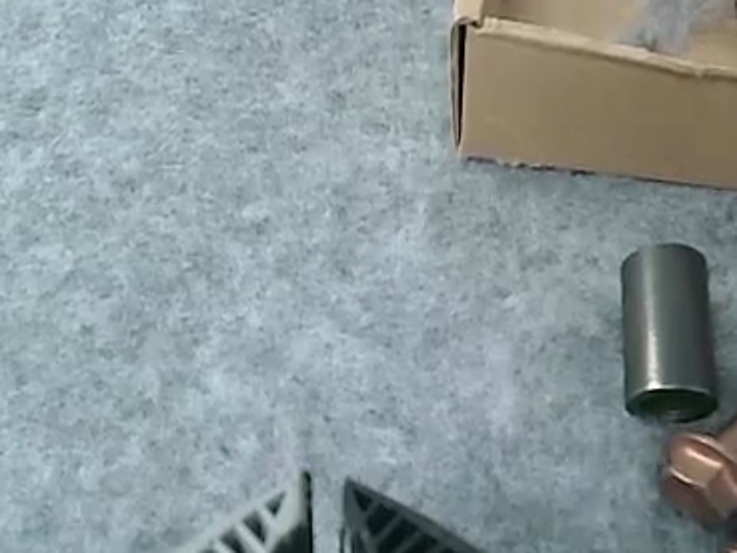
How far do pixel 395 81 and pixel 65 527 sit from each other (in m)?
0.14

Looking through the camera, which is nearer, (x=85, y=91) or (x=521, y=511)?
(x=521, y=511)

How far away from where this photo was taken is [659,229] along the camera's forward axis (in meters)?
0.21

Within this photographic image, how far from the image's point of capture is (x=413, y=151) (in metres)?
0.23

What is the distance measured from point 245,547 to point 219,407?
0.294ft

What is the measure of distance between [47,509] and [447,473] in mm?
84

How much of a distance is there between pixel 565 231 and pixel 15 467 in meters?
0.13

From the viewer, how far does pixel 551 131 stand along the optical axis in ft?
0.72

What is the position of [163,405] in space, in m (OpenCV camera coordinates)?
(-0.045, 0.028, 0.198)

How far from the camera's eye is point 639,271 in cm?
18.6

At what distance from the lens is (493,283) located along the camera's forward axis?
20.7cm

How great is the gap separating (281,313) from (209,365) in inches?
0.78

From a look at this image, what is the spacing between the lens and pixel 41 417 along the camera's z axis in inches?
7.85

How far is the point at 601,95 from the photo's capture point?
207mm

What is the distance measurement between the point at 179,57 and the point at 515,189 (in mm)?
100

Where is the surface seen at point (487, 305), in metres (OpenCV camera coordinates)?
(0.027, 0.007, 0.203)

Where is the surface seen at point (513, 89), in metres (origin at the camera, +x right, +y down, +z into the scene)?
(0.034, -0.043, 0.212)

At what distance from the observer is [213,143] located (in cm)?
23.6

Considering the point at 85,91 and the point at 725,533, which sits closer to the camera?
the point at 725,533

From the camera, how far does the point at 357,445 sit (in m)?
0.19
